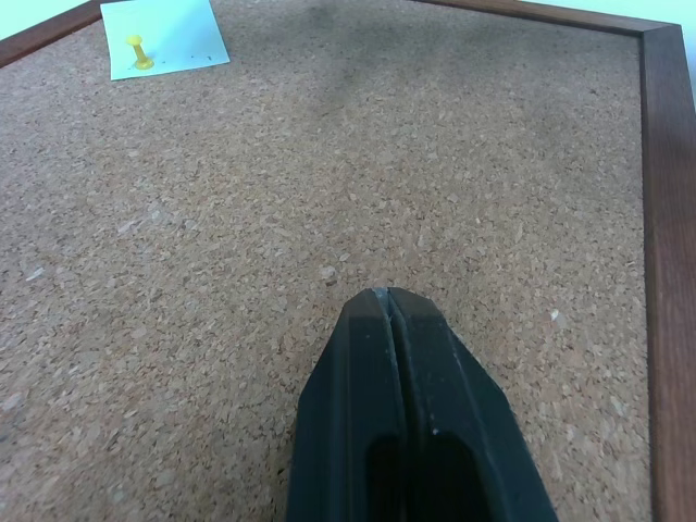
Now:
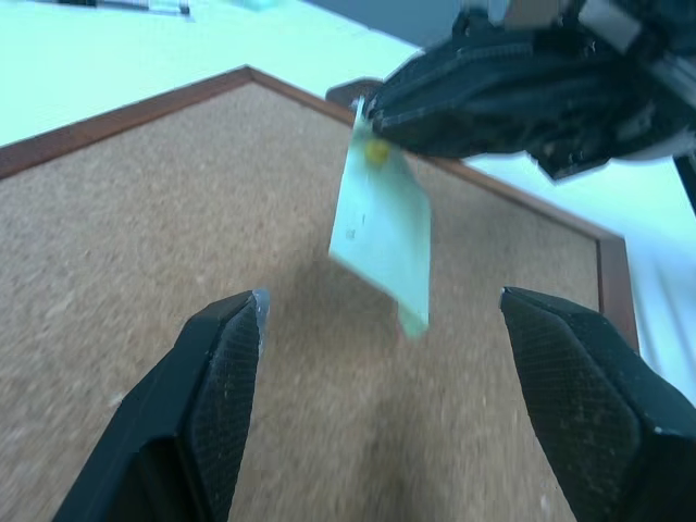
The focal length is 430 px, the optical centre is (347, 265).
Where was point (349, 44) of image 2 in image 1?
out of view
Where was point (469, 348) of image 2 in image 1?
[459, 171]
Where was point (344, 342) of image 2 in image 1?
[298, 187]
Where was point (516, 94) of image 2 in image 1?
out of view
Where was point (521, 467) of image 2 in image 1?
[528, 284]
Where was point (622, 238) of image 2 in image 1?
[677, 25]
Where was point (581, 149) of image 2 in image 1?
out of view
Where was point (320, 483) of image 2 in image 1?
[262, 328]
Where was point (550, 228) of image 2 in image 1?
[573, 36]
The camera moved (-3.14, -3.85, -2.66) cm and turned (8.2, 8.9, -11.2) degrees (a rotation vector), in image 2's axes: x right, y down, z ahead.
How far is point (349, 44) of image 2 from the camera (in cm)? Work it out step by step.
In image 1: out of view, so can't triangulate
Depth by eye ≈ 47.8 cm
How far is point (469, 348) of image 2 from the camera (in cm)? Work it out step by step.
In image 1: (459, 171)
Lens distortion: small
Corrected for the turn = (459, 171) rotated by (-8.2, -8.9, 11.2) degrees = (398, 251)
Shift in y = 251 − 348 = -97 px
Pixels from centre = 251 − 265 = -14 px
Depth = (focal length × move down − pixels from centre × move ahead) ÷ shift = (430 × (-3.85) − (-14) × (-2.66)) ÷ (-97) = (-1655.5 − 37.24) ÷ (-97) = -1692.74 ÷ (-97) = 17.5 cm
